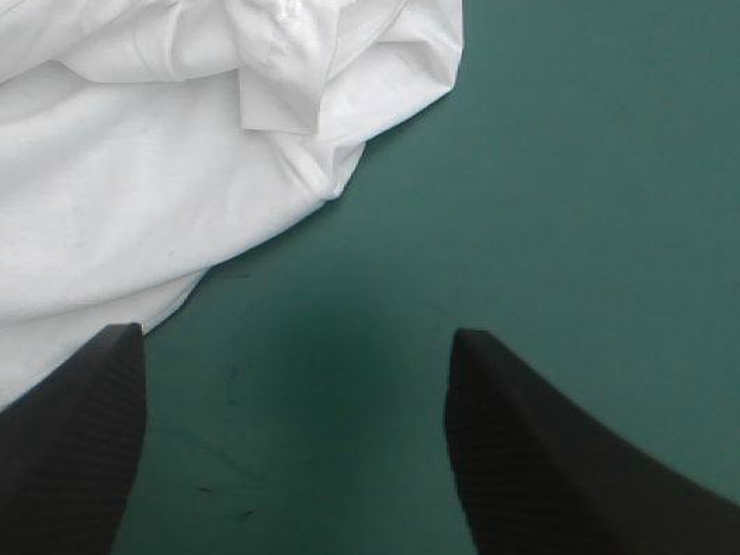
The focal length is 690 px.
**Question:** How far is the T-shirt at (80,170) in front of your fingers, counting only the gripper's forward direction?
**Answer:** 18 cm

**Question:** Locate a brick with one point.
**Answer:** not in frame

